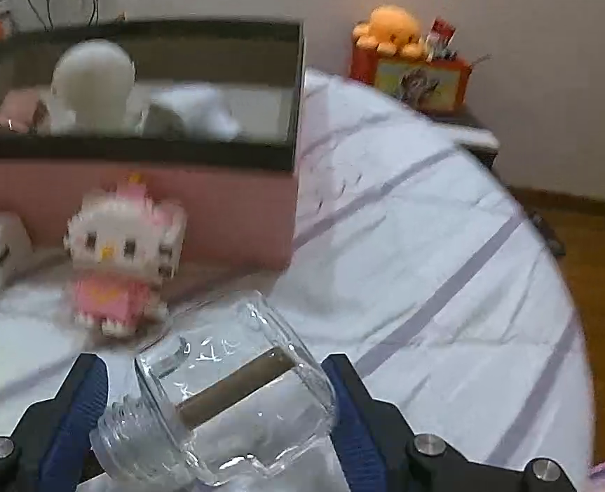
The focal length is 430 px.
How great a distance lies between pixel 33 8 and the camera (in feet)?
3.316

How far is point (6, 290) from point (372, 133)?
0.786ft

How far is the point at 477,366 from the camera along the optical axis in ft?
0.489

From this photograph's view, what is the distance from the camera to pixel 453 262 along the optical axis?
0.192 meters

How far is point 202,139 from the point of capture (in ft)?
0.485

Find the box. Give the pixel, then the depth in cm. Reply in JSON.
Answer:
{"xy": [78, 188], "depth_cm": 15.7}

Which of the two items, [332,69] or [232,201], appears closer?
[232,201]

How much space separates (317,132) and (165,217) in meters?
0.159

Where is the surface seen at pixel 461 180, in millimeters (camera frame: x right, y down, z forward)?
(100, -40, 254)

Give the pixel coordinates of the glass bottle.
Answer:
(238, 404)

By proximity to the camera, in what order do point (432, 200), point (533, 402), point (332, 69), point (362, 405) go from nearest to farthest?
point (362, 405) < point (533, 402) < point (432, 200) < point (332, 69)

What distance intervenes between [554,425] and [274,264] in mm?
131

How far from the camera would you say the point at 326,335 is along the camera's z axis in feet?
0.506

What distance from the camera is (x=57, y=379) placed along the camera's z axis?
0.411ft

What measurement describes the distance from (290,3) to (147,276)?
1.222 m

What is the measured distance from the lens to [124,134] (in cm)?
14.6

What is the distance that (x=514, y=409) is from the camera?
0.443ft

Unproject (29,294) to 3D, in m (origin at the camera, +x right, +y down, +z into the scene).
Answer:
(-0.112, 0.020, 0.153)

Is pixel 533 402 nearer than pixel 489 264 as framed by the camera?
Yes
